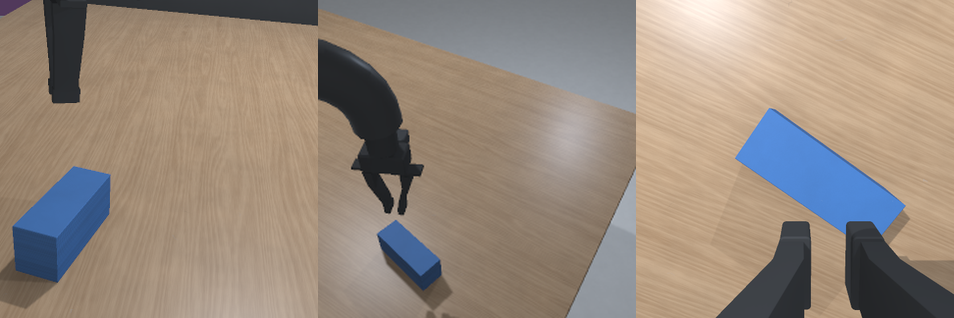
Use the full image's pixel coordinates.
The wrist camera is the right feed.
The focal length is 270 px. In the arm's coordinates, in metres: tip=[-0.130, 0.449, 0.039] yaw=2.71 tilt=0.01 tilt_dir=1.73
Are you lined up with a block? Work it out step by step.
Block: pixel (816, 175)
Where the gripper would land: (812, 181)
Offset right in the picture ~ 0.003 m
Offset up in the picture ~ 0.005 m
Picture right, in the arm's axes = (cos(yaw), sin(yaw)) = (cos(2.71), sin(2.71)) = (-0.908, 0.418)
Picture up, in the arm's axes = (-sin(yaw), cos(yaw)) = (-0.418, -0.908)
Move = offset right * picture right + offset up * picture up = 0.003 * (-0.908, 0.418) + 0.005 * (-0.418, -0.908) = (-0.005, -0.003) m
New position = tip + move = (-0.130, 0.449) + (-0.005, -0.003) = (-0.135, 0.446) m
Distance to move = sqrt((-0.005)**2 + (-0.003)**2) = 0.006 m
Lined up (within 0.02 m)? 0.006 < 0.02, so yes
